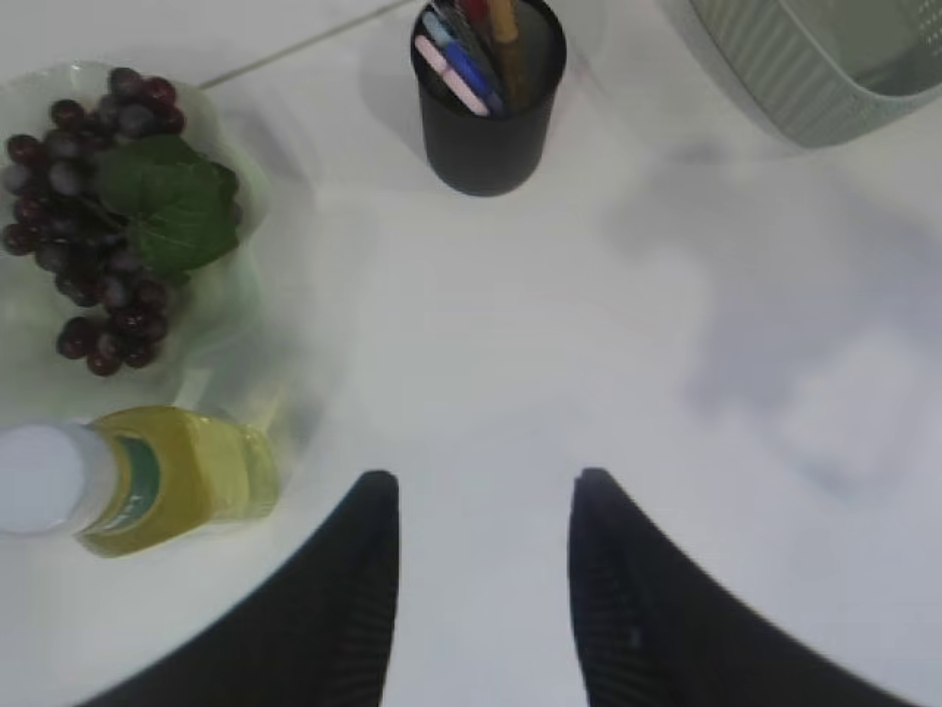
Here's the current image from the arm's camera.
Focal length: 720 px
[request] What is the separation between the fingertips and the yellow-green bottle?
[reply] 197 millimetres in a straight line.
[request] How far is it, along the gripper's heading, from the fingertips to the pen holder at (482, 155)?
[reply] Around 329 millimetres forward.
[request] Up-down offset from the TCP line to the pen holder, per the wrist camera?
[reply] Shift 16 millimetres up to line up.
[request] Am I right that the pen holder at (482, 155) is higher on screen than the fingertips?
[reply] Yes.
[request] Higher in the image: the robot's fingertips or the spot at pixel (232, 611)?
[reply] The robot's fingertips are higher in the image.
